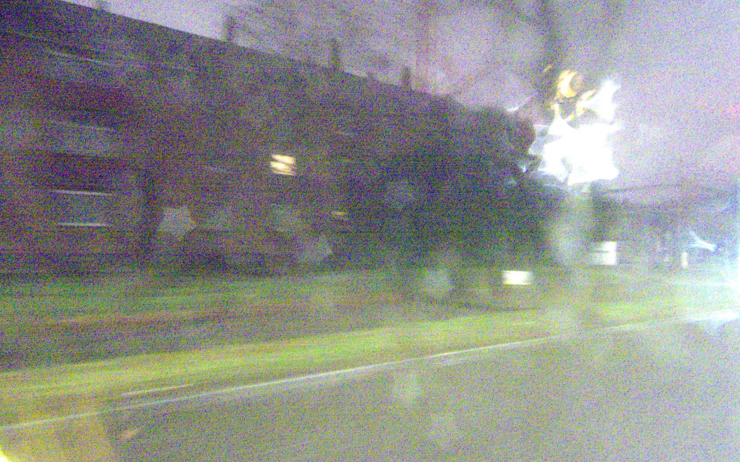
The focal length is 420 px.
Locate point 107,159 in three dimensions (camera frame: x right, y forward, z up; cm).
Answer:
(-1093, 1730, 287)

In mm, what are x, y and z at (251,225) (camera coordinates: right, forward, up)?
(-6141, 21510, 251)

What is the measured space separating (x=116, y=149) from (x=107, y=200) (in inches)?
86.8

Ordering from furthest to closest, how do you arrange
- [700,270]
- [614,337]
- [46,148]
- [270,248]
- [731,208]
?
[700,270] → [270,248] → [46,148] → [731,208] → [614,337]

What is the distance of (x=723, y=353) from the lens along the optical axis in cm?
605

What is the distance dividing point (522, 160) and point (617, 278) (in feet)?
18.5

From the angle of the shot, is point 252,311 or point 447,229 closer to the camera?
point 252,311

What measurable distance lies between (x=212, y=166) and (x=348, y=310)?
14.9m

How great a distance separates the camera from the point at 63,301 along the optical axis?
7.01 m

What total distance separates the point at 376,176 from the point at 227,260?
32.6 ft

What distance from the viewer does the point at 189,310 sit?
7738 millimetres

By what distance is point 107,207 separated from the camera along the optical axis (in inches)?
715

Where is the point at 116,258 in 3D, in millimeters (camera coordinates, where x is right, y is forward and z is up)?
(-11278, 18359, -1171)

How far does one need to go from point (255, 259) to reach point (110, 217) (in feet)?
22.2

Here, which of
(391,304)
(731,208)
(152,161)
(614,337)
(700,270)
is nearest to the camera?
(614,337)

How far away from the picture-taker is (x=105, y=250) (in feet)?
59.5

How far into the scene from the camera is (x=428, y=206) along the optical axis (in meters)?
13.9

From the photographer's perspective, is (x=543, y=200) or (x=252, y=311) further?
(x=543, y=200)

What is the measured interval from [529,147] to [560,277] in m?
9.73

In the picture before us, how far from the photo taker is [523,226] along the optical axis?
15089 mm

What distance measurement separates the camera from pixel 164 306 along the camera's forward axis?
775cm

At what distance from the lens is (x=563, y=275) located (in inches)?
323

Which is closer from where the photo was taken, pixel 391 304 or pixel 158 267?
pixel 391 304
